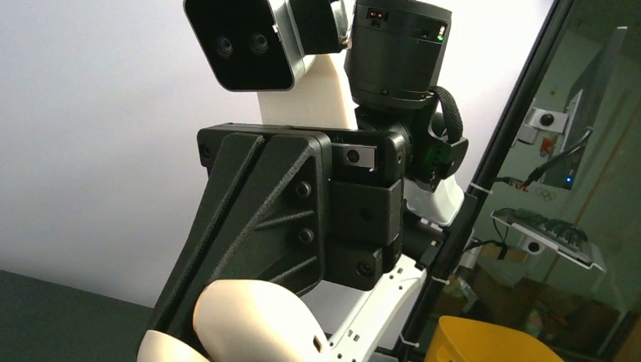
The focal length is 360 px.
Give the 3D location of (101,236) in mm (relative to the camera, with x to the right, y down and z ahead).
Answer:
(-426, 108, 693)

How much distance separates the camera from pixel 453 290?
9.238 feet

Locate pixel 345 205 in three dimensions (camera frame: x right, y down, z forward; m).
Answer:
(0.011, 0.011, 0.152)

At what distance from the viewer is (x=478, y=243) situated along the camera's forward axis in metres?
0.713

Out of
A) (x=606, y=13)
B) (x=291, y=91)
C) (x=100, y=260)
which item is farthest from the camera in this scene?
(x=606, y=13)

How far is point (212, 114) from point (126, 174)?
0.659 ft

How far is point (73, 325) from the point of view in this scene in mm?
567

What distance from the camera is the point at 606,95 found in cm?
239.5

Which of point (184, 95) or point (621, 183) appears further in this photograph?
point (621, 183)

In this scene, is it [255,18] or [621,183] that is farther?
[621,183]

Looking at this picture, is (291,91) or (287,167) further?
(291,91)

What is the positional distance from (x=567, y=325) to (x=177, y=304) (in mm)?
3634

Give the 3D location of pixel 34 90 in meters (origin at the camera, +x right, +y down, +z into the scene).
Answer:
(-0.497, -0.158, 0.624)

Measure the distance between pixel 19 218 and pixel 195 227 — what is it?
2.494 feet

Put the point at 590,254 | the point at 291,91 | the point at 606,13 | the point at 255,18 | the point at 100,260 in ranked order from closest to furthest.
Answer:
the point at 255,18 < the point at 291,91 < the point at 590,254 < the point at 100,260 < the point at 606,13

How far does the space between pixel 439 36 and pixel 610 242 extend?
3.334 m

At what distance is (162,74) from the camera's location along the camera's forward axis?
632mm

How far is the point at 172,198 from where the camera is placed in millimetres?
684

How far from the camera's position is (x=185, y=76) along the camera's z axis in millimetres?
635

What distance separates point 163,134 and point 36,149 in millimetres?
230

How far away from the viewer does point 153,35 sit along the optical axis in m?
0.616

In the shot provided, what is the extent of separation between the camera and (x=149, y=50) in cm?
62.1

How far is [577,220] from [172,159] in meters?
2.973
